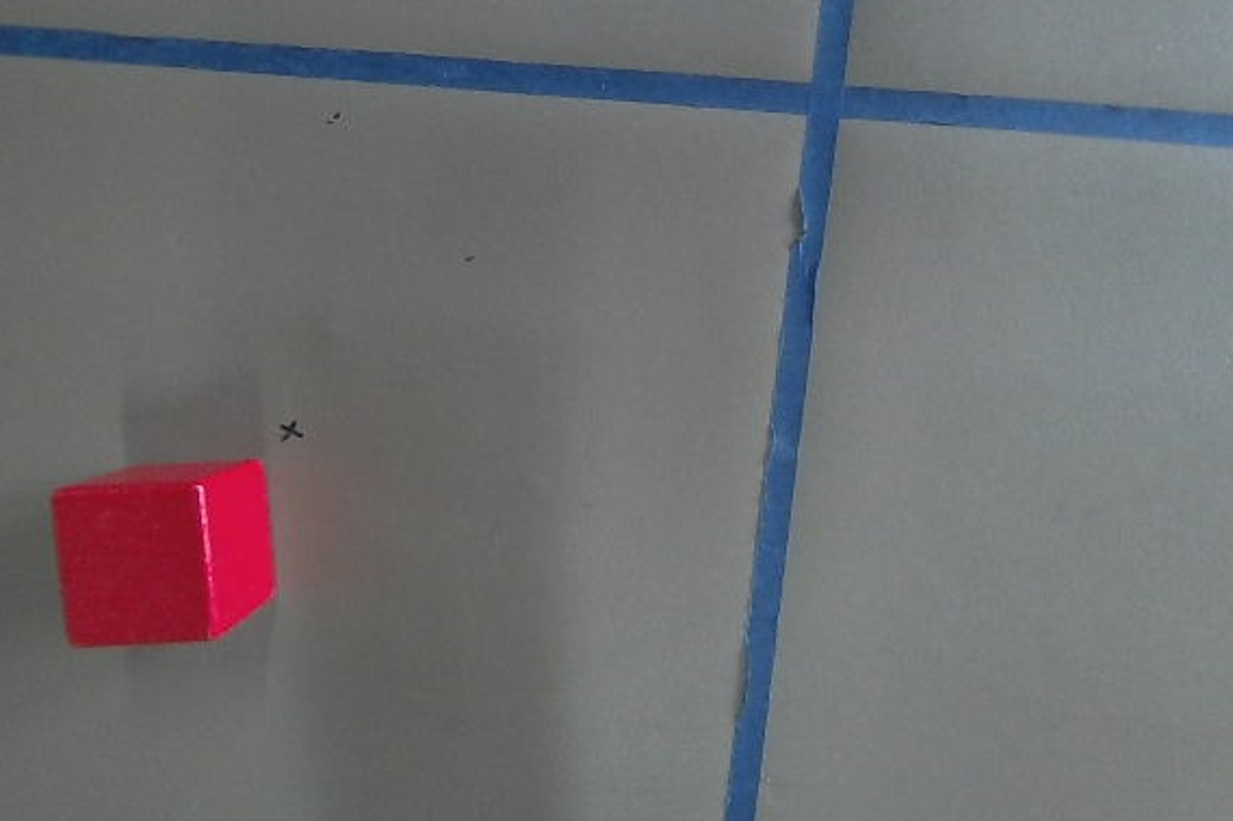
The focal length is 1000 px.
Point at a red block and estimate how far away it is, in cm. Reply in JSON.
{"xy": [165, 546], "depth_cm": 29.7}
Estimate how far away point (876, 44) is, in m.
0.318
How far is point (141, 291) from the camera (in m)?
0.346
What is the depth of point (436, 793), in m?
0.349
